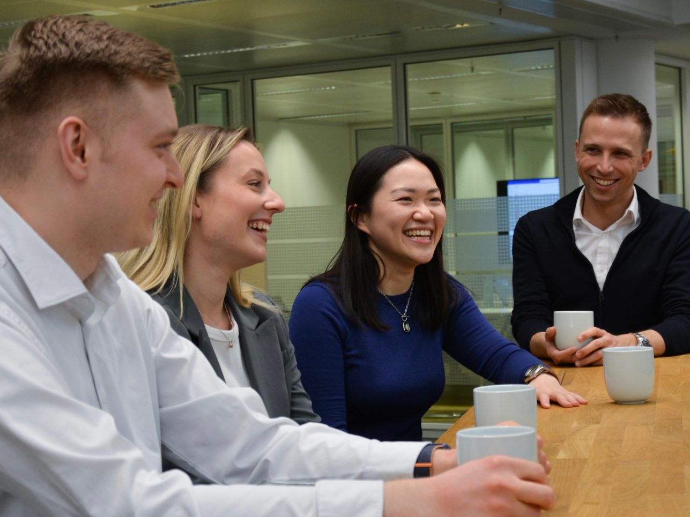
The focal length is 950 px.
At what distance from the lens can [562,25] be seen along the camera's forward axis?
5.63 metres

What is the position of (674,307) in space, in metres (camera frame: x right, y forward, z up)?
(1.03, 2.98, -0.15)

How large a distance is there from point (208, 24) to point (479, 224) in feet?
7.38

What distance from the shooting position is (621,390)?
6.78 feet

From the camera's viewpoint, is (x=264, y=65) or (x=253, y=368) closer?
(x=253, y=368)

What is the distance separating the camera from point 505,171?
6.36 m

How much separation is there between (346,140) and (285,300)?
127 centimetres

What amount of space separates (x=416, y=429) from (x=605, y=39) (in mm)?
4380

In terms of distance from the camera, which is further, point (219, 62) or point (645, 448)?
point (219, 62)

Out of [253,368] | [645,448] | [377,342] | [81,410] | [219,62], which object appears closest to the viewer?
[81,410]

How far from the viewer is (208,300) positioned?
2061 mm

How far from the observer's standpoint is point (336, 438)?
1419 millimetres

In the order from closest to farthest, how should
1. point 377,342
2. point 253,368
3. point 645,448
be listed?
point 645,448 → point 253,368 → point 377,342

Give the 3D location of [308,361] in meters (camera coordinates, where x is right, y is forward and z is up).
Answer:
(-0.09, 2.37, -0.26)

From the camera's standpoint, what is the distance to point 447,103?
6507 mm

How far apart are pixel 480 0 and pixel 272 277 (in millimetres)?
2865

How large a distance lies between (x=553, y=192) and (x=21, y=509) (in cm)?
547

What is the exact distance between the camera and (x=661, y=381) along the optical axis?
7.91 ft

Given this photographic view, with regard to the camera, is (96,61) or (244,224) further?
(244,224)

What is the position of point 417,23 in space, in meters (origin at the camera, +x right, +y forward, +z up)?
(0.42, 5.57, 1.37)

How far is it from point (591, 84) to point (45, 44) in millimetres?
5403

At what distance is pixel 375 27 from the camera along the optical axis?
18.7ft

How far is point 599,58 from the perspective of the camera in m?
6.20
